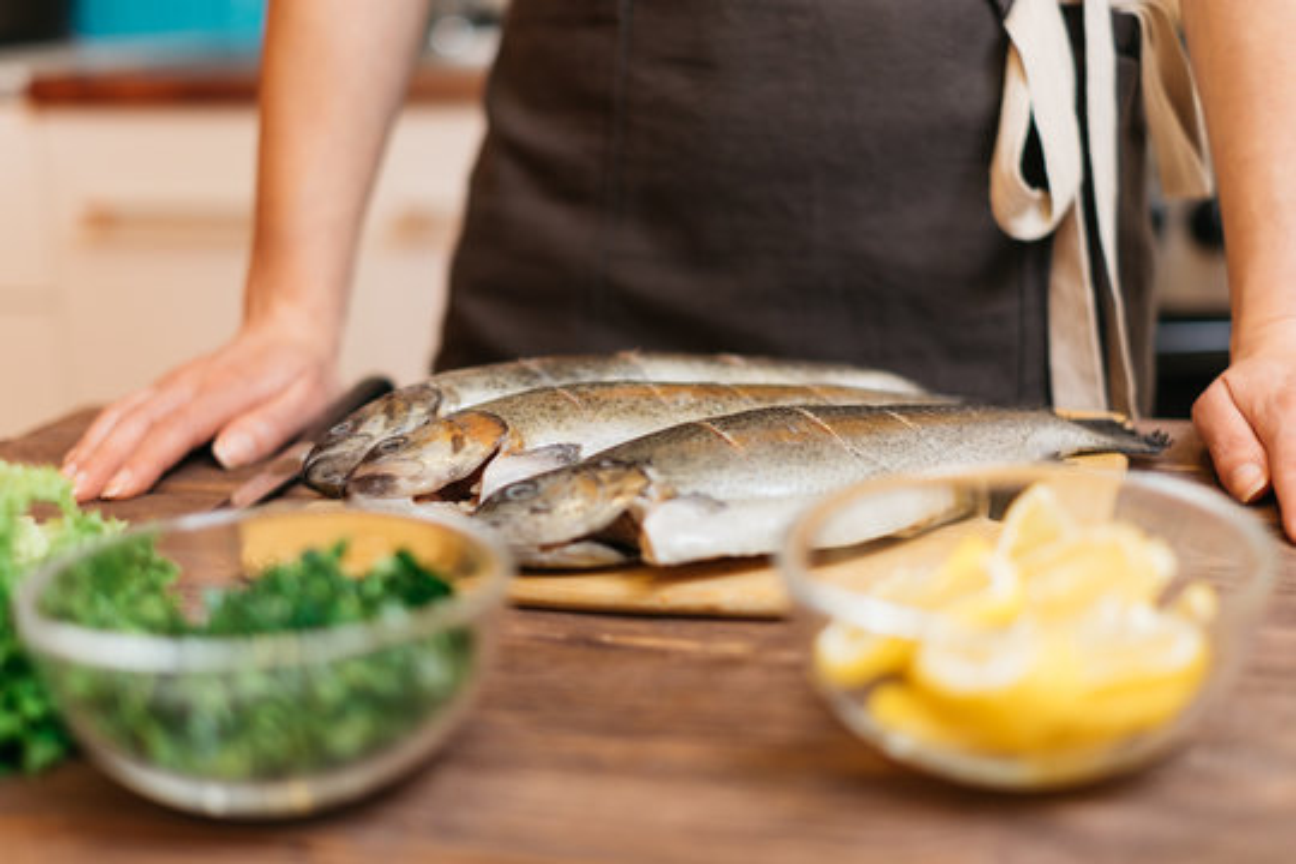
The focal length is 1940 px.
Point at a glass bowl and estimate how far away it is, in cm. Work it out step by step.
Position in the image: (274, 678)
Opposite edges: (49, 682), (490, 639)
Size in the image = sqrt((490 - 49)^2 + (682 - 639)^2) = 443 px
Actual size ≈ 13.1 cm
Distance = focal length * actual size / size in the image = 1940 * 13.1 / 443 = 57.4 cm
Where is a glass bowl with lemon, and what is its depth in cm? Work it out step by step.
Position in the image: (1026, 618)
Opposite edges: (814, 622), (1261, 608)
Size in the image = sqrt((1261 - 814)^2 + (622 - 608)^2) = 447 px
Actual size ≈ 13.7 cm
Distance = focal length * actual size / size in the image = 1940 * 13.7 / 447 = 59.5 cm
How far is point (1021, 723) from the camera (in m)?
0.563
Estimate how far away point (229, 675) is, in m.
0.557
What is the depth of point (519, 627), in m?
0.732
